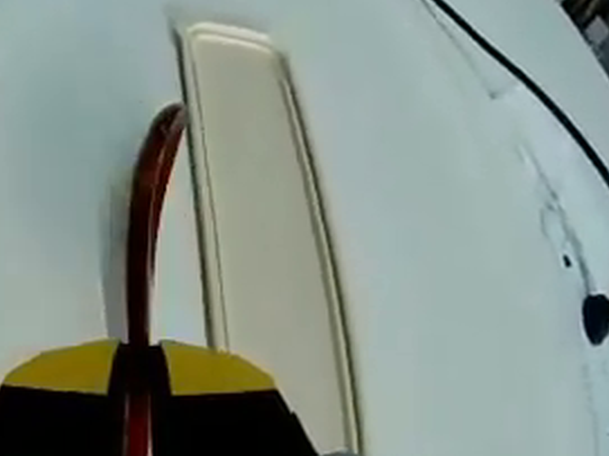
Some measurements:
The depth at point (392, 324) is 7.9 in.
Point (313, 88) sits deeper in the scene than point (97, 3), by 2.0 in.
Point (212, 297) sits 6.2 in from the camera.
Point (502, 189) appears at a camera distance of 11.7 in.
The range from the camera to point (3, 340) is 4.5 in.
Point (434, 317) has a depth from the camera of 8.5 in.
